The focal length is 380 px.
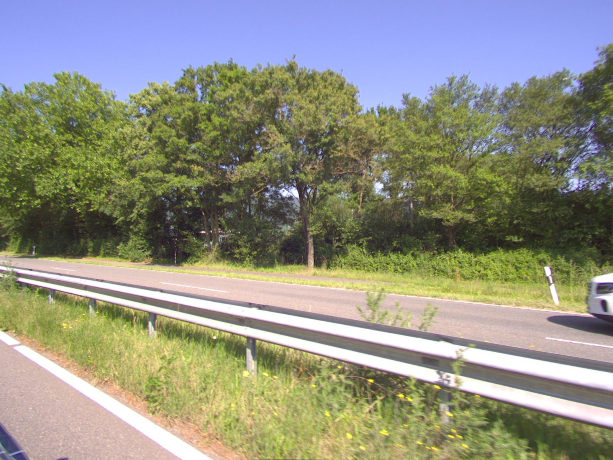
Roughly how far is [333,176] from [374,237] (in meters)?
9.02

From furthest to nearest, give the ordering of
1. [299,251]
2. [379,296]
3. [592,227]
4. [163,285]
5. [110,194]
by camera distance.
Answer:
[110,194] → [299,251] → [592,227] → [163,285] → [379,296]

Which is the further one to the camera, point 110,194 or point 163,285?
point 110,194

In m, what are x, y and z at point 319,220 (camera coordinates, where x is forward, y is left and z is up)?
(20.90, -0.70, 0.52)

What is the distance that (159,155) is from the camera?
1020 inches

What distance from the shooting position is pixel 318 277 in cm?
1902

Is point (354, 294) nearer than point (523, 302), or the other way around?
point (523, 302)

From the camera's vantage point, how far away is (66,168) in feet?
105

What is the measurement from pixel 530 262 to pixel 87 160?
32.7 m

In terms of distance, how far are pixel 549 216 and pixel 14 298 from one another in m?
22.5

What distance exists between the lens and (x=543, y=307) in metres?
9.82

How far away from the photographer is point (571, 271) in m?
19.5

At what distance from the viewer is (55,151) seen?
32.2m

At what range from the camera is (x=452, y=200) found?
2470cm

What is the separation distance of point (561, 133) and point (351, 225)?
540 inches

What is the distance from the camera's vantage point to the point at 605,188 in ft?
65.3

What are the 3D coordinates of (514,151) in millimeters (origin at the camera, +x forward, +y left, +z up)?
(20511, -10855, 3979)

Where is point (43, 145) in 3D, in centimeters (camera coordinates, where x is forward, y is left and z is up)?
(3082, 2195, 686)

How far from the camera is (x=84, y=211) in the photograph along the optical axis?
38.2 m

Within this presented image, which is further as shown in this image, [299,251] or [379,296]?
[299,251]

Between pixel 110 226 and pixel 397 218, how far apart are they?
2599 cm

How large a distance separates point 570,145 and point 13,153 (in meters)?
36.9

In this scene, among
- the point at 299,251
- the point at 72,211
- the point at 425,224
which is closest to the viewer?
the point at 425,224
